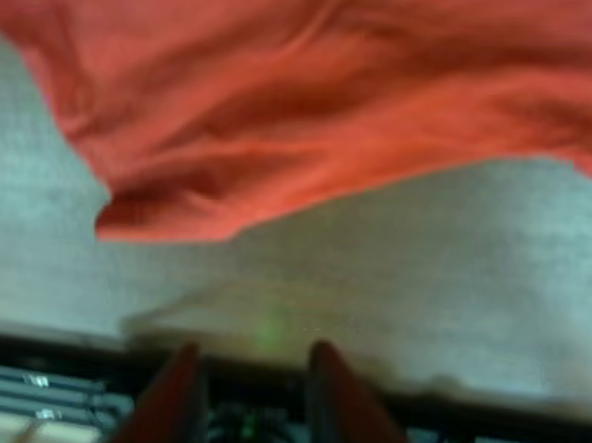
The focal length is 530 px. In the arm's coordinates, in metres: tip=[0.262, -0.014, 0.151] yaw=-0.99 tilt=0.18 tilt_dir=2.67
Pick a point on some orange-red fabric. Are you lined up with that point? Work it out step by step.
Orange-red fabric: at (269, 79)
Going straight down, the gripper lands at: (318, 74)
Offset right in the image ≈ -0.021 m
Offset up in the image ≈ -0.004 m
Image right, in the arm's axes = (cos(yaw), sin(yaw)) = (cos(-0.99), sin(-0.99)) = (0.549, -0.836)
Image up, in the arm's axes = (-sin(yaw), cos(yaw)) = (0.836, 0.549)
Move = offset right × image right + offset up × image up = -0.021 × (0.549, -0.836) + (-0.004) × (0.836, 0.549) = (-0.015, 0.015) m
Target = tip + move = (0.262, -0.014) + (-0.015, 0.015) = (0.247, 0.001) m
Distance to move = √((-0.015)² + 0.015²) = 0.021 m
Lined up (within 0.02 m)? 0.021 ≥ 0.02, so no
